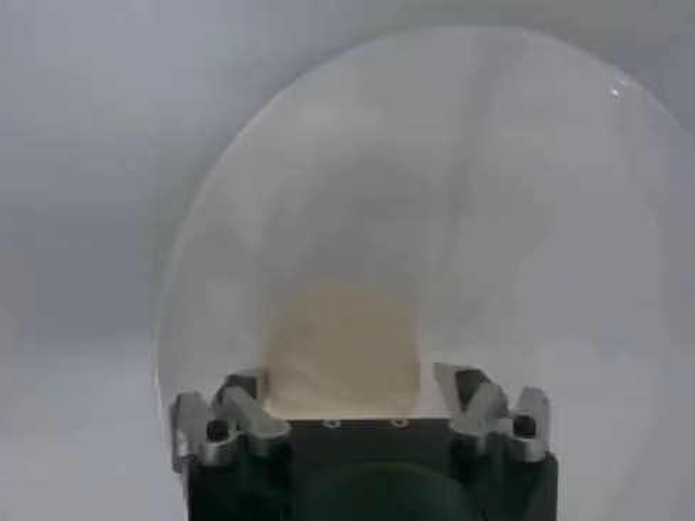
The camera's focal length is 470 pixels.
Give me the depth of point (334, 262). 22.8 cm
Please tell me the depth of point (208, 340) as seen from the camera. 21.9 cm
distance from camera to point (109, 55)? 21.1 cm
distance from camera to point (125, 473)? 21.7 cm
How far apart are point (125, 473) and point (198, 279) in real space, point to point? 9.9 cm
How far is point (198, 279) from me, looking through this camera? 21.6 cm
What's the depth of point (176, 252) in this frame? 21.5 cm
